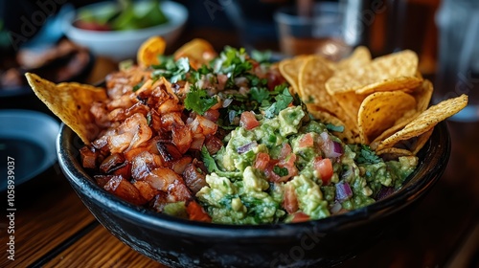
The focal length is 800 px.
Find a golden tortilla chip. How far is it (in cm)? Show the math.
Position in the image: (426, 121)
Edges: (377, 149), (467, 97)
Apparent size = √((467 − 377)² + (149 − 97)²) = 104 px
Actual size ≈ 5.5 cm
Distance from the camera = focal length × actual size ÷ apparent size = 800 × 5.5 ÷ 104 = 42.3 cm
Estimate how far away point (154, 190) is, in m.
0.405
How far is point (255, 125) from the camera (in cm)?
42.5
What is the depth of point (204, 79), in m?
0.452
